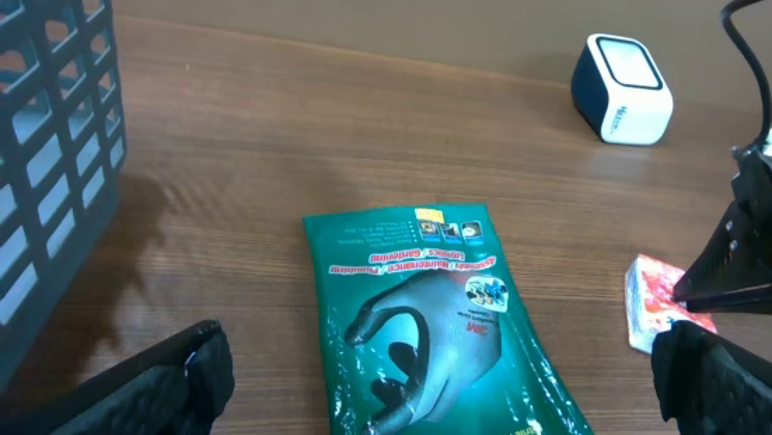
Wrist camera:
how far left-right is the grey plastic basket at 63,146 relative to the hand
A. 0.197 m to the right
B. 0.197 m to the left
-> B
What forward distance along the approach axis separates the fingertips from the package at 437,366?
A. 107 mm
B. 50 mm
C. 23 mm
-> A
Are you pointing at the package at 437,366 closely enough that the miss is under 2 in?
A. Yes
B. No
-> B
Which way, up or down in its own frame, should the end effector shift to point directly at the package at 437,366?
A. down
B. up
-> A
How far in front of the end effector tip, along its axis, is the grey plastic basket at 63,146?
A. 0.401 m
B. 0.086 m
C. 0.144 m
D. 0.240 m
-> C
